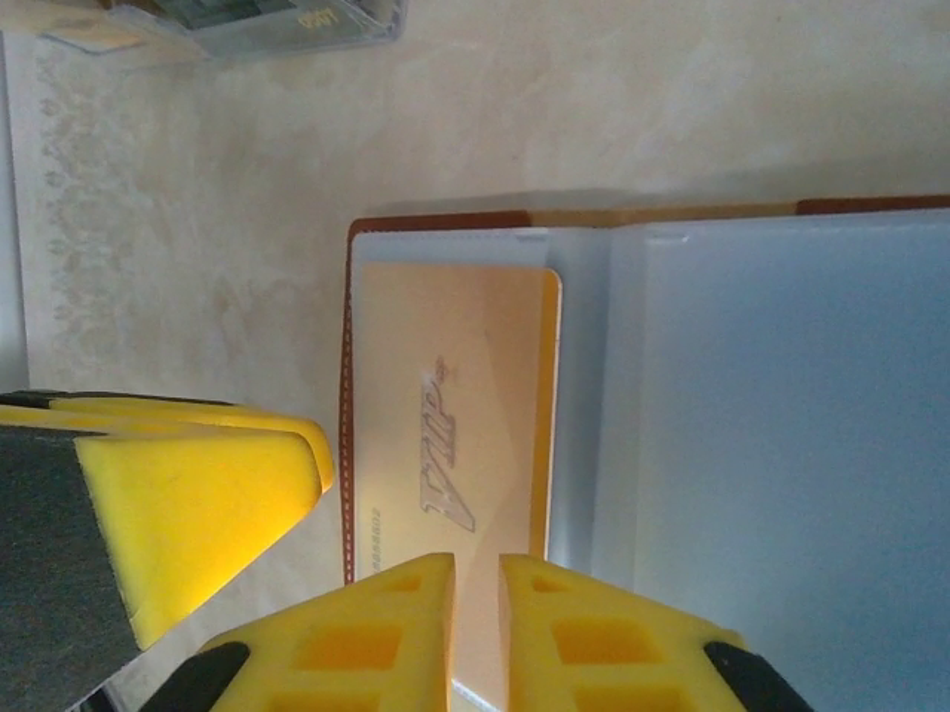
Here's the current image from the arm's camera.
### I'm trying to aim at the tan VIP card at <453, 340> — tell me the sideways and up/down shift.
Left: 0.005 m; up: 0.027 m.

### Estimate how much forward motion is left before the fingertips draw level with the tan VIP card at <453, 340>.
Approximately 0.035 m.

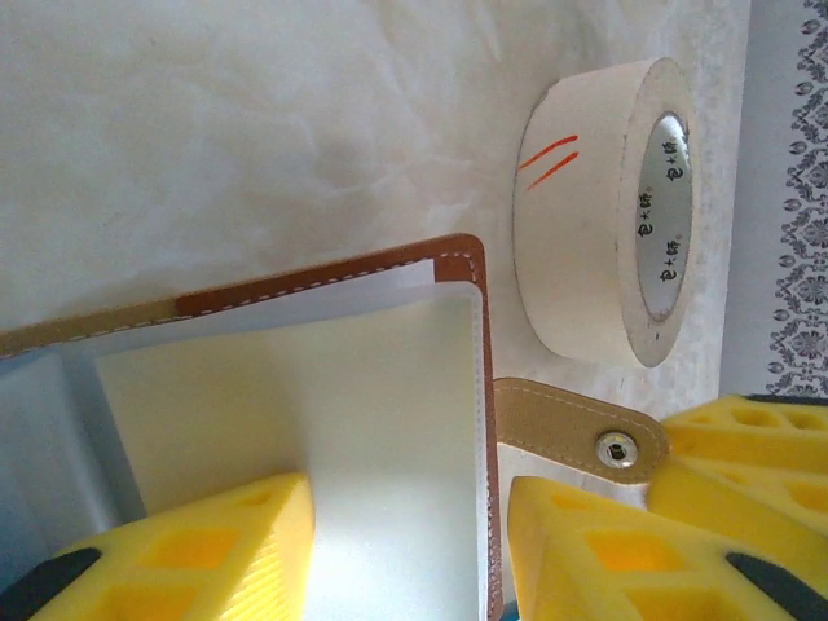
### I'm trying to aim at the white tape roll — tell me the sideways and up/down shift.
Right: 0.061 m; up: 0.040 m.

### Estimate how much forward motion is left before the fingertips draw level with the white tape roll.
Approximately 0.090 m.

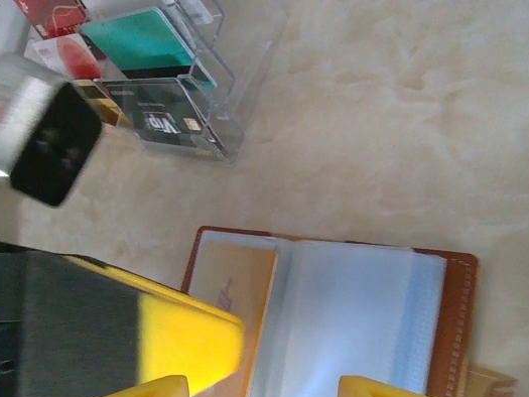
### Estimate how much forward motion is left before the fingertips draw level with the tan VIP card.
Approximately 0.119 m.

